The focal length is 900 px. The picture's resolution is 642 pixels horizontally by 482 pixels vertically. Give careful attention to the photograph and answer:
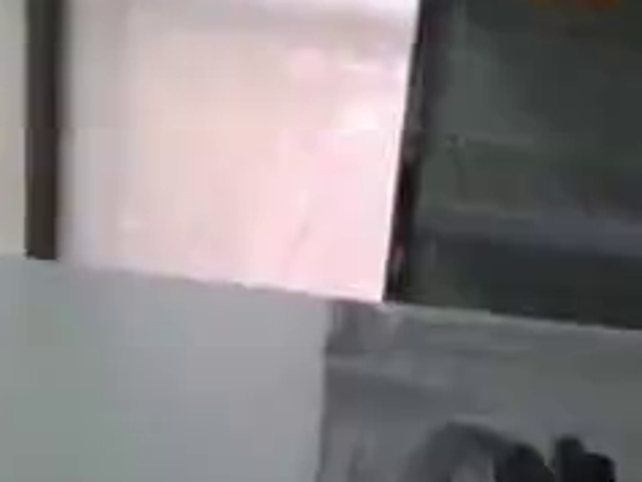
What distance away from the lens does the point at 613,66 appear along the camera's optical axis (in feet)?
4.660

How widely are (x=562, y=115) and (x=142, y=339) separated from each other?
1080mm

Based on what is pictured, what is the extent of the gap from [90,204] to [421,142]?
719mm

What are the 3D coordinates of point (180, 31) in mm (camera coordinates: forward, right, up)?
(1738, -249, 388)

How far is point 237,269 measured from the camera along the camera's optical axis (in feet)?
6.017

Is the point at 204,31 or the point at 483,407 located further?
the point at 204,31

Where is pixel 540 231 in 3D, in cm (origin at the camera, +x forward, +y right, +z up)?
(112.2, 28.3, 1.2)

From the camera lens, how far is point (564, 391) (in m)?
0.505

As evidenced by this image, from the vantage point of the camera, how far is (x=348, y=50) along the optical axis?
1678mm

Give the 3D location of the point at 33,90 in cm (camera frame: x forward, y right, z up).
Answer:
(180.1, -52.0, 28.0)

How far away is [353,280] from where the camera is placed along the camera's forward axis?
1.789 meters

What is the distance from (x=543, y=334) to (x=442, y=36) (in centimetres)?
95.0

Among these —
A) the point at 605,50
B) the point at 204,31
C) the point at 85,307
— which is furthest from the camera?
the point at 204,31

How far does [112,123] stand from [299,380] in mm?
1393

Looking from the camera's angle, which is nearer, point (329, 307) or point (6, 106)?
point (329, 307)

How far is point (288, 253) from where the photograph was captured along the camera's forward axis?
5.932ft

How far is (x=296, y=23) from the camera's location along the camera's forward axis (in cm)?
168.6

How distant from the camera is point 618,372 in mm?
536

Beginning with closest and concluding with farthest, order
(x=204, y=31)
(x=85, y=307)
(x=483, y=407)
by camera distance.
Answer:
1. (x=483, y=407)
2. (x=85, y=307)
3. (x=204, y=31)

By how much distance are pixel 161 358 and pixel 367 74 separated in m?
1.239

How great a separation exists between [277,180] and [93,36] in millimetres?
426

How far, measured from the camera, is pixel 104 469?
405mm
